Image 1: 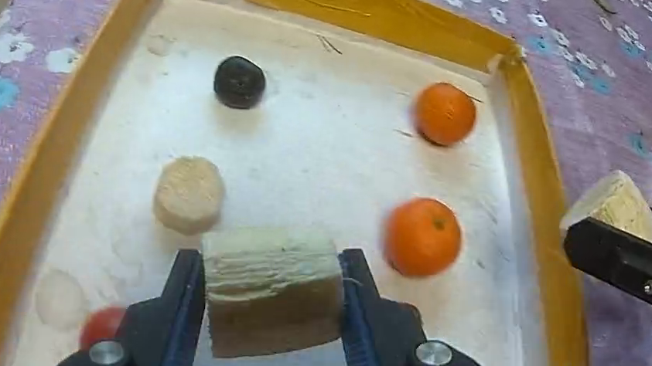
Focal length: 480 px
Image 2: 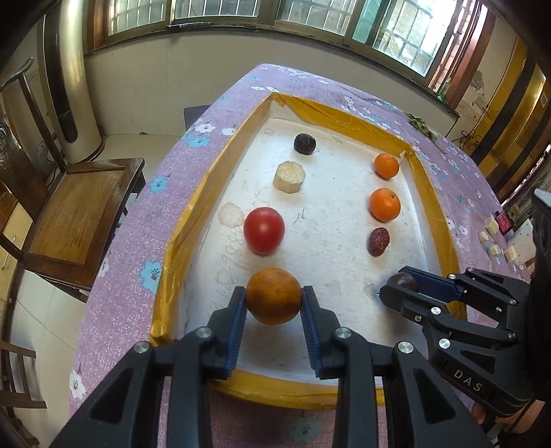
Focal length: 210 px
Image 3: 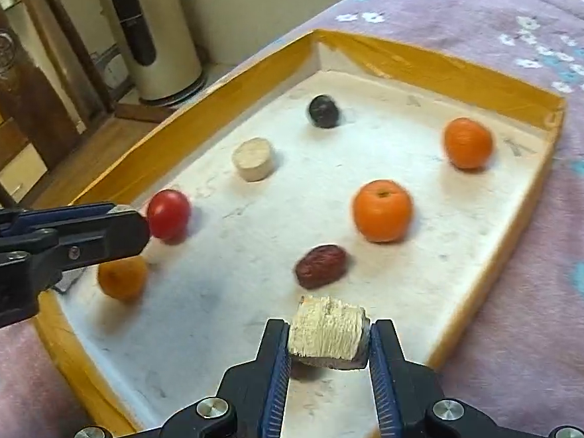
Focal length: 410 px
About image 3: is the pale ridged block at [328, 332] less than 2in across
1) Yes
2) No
1
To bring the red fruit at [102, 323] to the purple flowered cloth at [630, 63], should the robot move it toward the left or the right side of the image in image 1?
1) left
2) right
2
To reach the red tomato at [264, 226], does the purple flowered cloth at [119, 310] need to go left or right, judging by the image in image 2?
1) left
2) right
2
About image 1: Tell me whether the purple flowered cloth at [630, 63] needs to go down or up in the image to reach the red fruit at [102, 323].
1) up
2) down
2
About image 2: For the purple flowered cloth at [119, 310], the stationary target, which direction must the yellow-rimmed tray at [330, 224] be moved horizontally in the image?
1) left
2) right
1
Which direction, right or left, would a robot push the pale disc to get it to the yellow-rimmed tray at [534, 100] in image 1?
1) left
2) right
2
